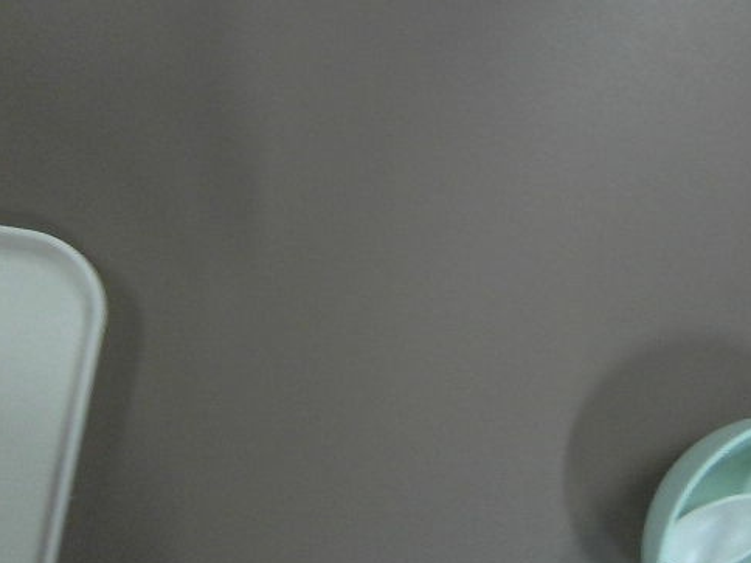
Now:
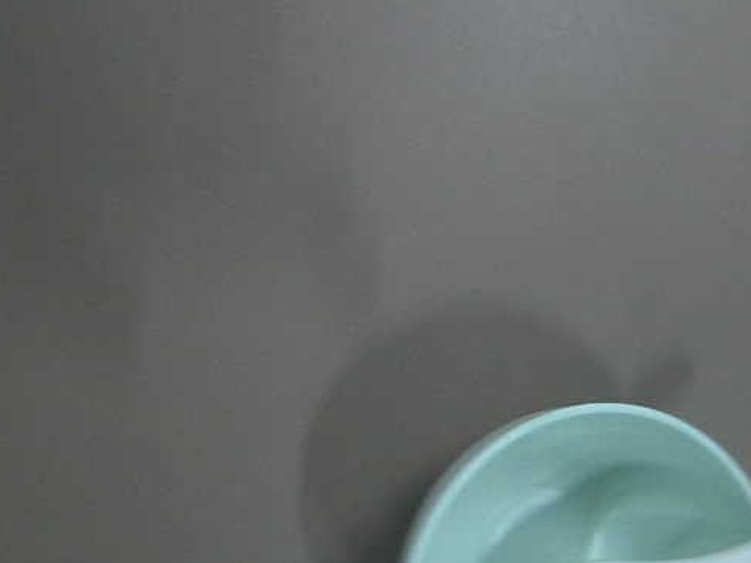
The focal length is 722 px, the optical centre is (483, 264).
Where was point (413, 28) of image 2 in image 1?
[675, 126]
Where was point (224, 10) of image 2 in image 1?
[547, 122]
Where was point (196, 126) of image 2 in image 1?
[530, 207]
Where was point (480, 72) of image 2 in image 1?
[722, 156]
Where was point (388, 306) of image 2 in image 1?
[657, 333]
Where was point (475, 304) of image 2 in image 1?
[718, 331]
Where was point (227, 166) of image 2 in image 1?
[550, 235]
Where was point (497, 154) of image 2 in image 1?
[734, 218]
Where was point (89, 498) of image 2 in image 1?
[466, 467]
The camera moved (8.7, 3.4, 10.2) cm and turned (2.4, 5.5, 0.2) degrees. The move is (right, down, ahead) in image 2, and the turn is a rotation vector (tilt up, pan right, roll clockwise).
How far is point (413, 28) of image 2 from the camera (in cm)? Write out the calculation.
Match in image 1: (675, 126)
Lens distortion: small
With the camera's turn undone = (675, 126) rotated by (-2.4, -5.5, -0.2) degrees = (601, 159)
Shift in x = 601 − 413 = 188 px
Pixels from centre = 601 − 483 = 118 px
Depth = (focal length × move right − pixels from centre × move ahead) / shift = (722 × 8.7 − 118 × 10.2) / 188 = (6281.4 − 1203.6) / 188 = 5077.8 / 188 = 27.0 cm
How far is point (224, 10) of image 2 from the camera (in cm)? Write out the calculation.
Match in image 1: (547, 122)
Lens distortion: small
With the camera's turn undone = (547, 122) rotated by (-2.4, -5.5, -0.2) degrees = (477, 154)
Shift in x = 477 − 224 = 253 px
Pixels from centre = 477 − 483 = -6 px
Depth = (focal length × move right − pixels from centre × move ahead) / shift = (722 × 8.7 − (-6) × 10.2) / 253 = (6281.4 − (-61.2)) / 253 = 6342.6 / 253 = 25.1 cm
